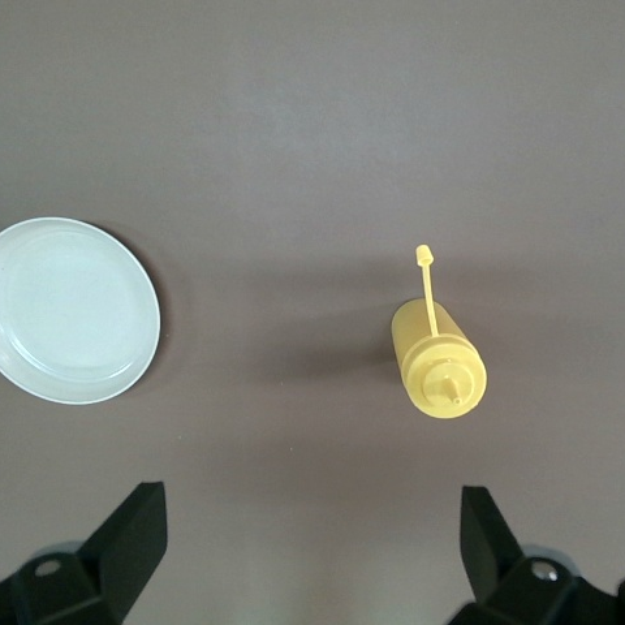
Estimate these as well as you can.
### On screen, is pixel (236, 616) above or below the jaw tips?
In the image, pixel (236, 616) is below the jaw tips.

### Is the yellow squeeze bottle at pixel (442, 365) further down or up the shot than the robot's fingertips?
The yellow squeeze bottle at pixel (442, 365) is further up in the shot.

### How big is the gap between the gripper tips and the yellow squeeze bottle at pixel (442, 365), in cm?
It measures 22.5 centimetres.

